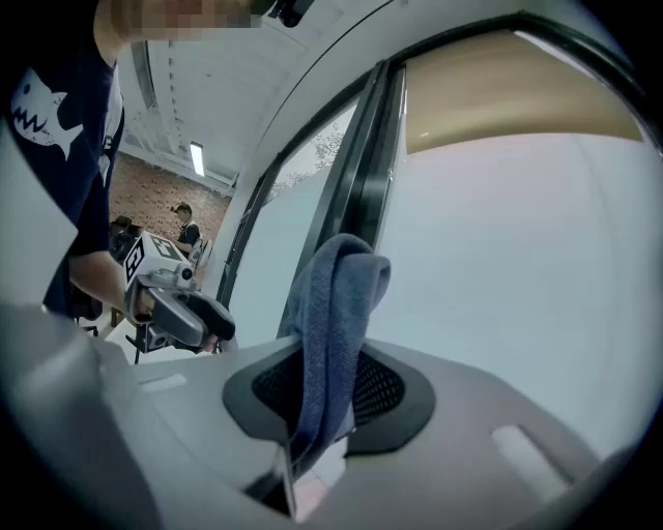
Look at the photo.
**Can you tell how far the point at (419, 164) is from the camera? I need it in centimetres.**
28.9 centimetres.

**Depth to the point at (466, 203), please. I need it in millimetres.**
205 millimetres.

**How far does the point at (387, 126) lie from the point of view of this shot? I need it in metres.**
0.386 metres.

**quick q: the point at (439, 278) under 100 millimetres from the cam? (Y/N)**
N.

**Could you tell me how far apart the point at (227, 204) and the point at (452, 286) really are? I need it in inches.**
167.3 inches.

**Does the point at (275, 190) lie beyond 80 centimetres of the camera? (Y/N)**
Y.

